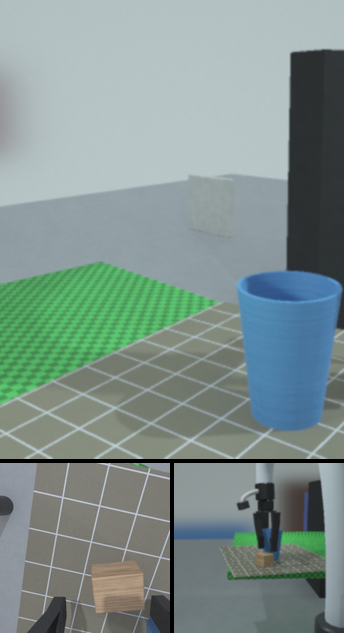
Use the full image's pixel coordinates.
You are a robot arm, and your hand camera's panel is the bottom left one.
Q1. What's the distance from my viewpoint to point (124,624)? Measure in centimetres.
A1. 21.6 cm

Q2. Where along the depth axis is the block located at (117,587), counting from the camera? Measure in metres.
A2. 0.159 m

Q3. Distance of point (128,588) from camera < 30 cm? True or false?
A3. true

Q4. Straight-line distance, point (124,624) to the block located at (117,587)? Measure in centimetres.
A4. 8.6 cm

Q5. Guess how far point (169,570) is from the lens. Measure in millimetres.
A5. 196 mm

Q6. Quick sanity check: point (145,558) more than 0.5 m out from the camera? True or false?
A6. false

